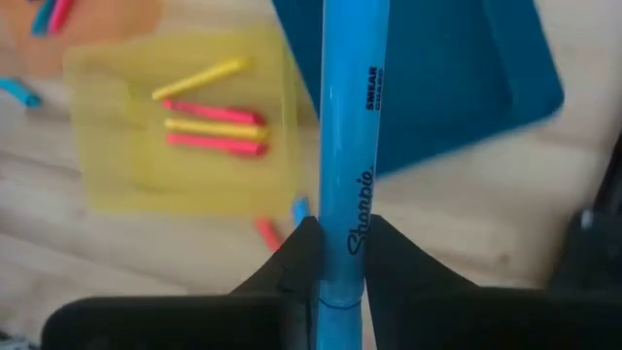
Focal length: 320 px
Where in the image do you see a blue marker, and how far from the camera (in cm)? <346, 136>, 8.6cm
